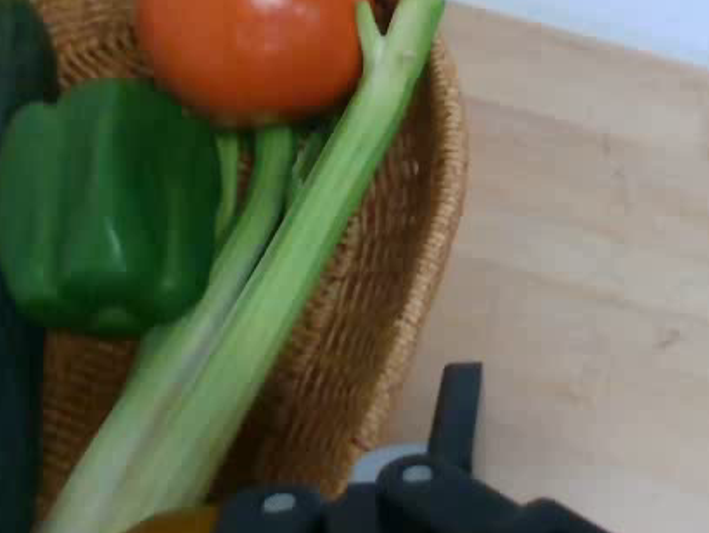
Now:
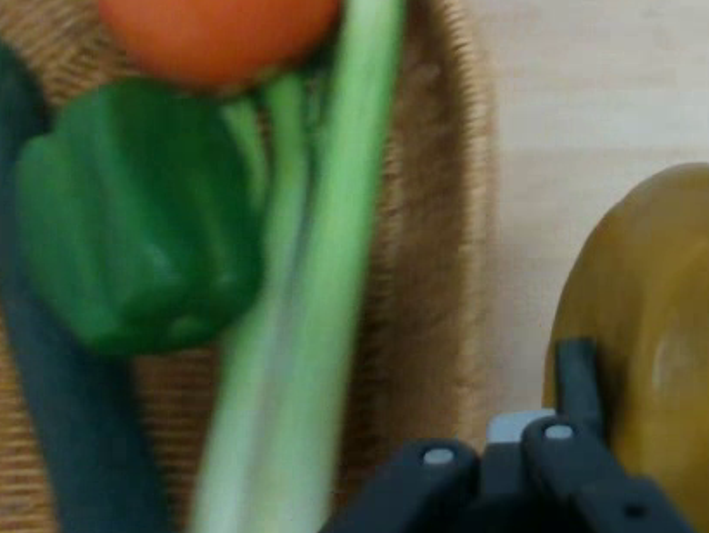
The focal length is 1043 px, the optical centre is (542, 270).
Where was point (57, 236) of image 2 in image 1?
[25, 200]
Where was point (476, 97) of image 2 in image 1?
[447, 198]
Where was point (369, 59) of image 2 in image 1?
[364, 133]
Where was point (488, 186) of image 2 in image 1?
[435, 273]
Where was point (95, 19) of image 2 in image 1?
[124, 24]
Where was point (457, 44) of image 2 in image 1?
[446, 148]
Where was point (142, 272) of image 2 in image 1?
[94, 255]
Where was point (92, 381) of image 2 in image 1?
[5, 344]
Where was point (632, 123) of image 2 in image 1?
[576, 264]
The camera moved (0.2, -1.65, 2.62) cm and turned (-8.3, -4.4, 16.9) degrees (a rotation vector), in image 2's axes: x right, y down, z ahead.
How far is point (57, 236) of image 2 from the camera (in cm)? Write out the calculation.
Same point in image 1: (25, 200)
Lens distortion: too large to triangulate
Depth ≈ 34.2 cm
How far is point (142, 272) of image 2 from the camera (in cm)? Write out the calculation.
Same point in image 1: (94, 255)
Lens distortion: small
Corrected for the turn = (94, 255) rotated by (8.3, 4.4, -16.9) degrees = (176, 224)
Disparity in y = 224 - 272 = -48 px
Pixels from centre = 224 - 270 = -46 px
Depth = (focal length × move down - pixels from centre × move ahead) / disparity = (1043 × (-1.65) - (-46) × 2.62) / (-48) = (-1720.95 - (-120.52)) / (-48) = -1600.43 / (-48) = 33.3 cm
